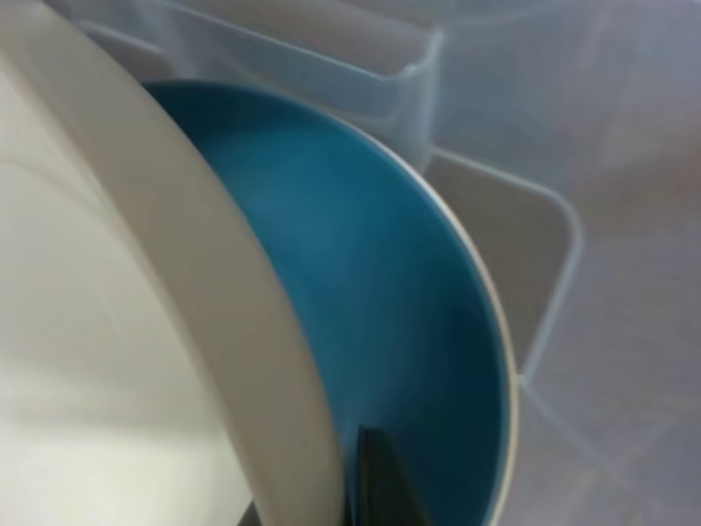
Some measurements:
[request] what is distance of the point at column 302, row 255 to the camera
Report lengths in cm. A rough figure will do.
[reply] Along the camera's viewing axis, the point at column 302, row 255 is 19 centimetres out.
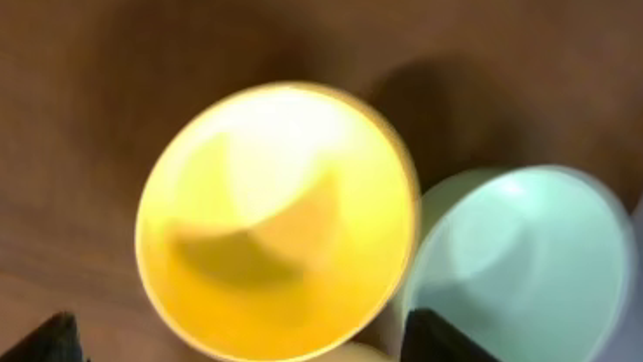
[request] what is distance of the point at column 636, row 310 to the camera
Report lengths in cm. A rough figure will do.
[reply] Along the camera's viewing axis, the point at column 636, row 310 is 38 centimetres out.
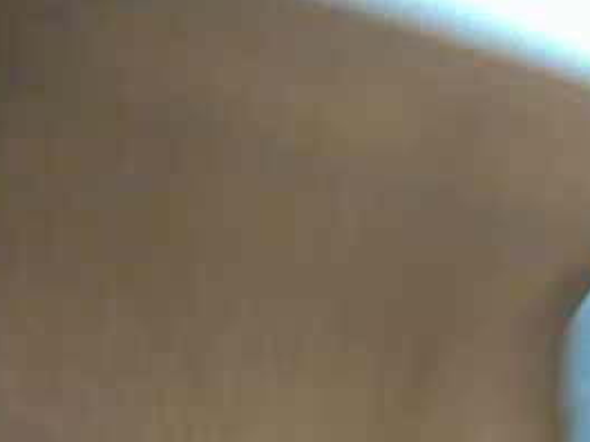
[request] what is distance of the point at column 483, row 291 to the camera
Report lengths in cm. A rough figure will do.
[reply] Along the camera's viewing axis, the point at column 483, row 291 is 48 centimetres out.
